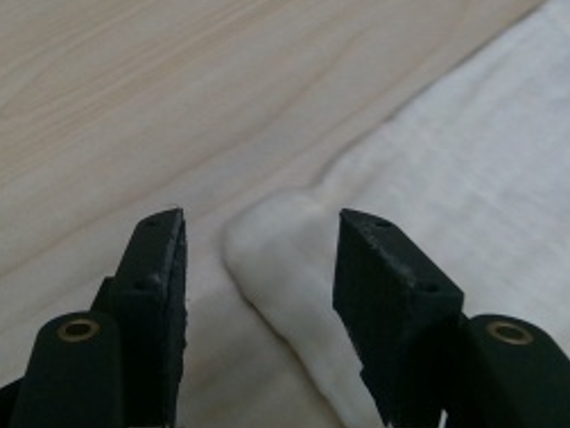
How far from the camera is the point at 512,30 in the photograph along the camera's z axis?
0.555ft

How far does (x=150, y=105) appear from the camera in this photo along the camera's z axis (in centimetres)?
14.9

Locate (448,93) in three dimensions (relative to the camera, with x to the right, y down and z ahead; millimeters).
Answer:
(49, -36, 157)

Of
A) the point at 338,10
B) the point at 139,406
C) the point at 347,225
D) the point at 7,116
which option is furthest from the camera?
the point at 338,10

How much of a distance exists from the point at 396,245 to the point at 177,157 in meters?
0.08

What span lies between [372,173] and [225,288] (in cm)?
5.3

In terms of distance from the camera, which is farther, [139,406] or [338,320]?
[338,320]

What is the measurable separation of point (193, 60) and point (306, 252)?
0.07 metres

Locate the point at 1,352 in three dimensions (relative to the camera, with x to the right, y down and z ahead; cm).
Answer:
(-7.2, 3.5, 11.5)

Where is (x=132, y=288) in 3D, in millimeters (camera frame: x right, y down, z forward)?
(-23, 11, 70)

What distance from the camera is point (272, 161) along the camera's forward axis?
0.14 meters

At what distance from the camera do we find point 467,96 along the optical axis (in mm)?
157

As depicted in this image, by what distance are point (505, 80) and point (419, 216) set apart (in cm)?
5.6

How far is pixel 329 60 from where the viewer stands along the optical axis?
0.16 m

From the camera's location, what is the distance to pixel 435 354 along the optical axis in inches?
3.04

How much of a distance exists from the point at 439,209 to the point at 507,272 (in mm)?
23

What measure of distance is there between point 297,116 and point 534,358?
0.329 ft

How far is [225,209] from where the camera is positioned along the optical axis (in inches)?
5.34

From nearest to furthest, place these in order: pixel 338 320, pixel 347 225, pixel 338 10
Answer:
1. pixel 347 225
2. pixel 338 320
3. pixel 338 10

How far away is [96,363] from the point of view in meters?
0.06

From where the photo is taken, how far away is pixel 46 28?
0.16 metres

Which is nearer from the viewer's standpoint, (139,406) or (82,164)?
(139,406)

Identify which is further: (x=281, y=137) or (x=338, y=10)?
(x=338, y=10)
